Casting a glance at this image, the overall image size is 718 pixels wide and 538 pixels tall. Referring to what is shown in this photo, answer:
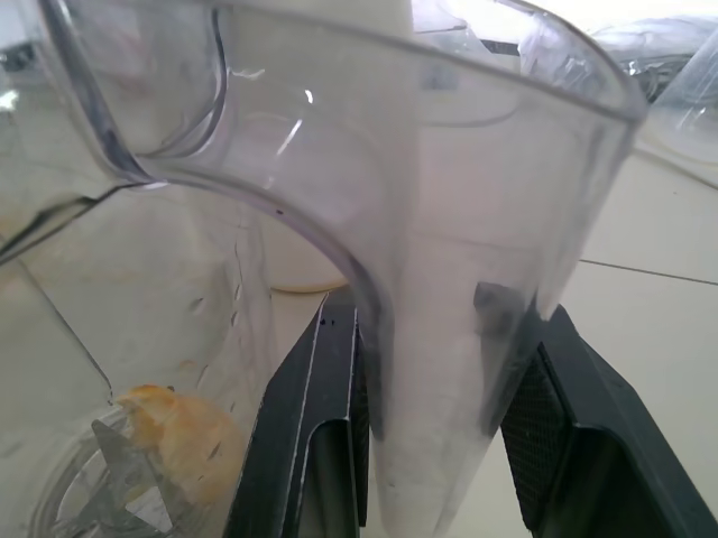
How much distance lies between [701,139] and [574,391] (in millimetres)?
412

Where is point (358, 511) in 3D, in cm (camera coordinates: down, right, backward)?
(3.8, 0.1, -6.9)

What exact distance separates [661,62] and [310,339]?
0.508m

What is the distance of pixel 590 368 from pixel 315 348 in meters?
0.043

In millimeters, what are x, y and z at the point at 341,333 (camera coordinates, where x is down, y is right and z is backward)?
(10, -2, -71)

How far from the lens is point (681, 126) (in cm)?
37.6

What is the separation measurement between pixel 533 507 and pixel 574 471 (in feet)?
0.040

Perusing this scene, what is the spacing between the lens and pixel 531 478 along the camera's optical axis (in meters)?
0.068

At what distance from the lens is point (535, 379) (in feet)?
0.215

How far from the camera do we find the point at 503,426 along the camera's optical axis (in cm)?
8.0

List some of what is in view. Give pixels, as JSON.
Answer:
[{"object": "orange segments", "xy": [185, 430]}]

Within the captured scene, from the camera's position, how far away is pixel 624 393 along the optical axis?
6.4 cm

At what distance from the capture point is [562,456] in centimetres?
6.1

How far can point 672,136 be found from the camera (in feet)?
1.200

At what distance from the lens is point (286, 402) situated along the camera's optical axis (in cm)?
6.1
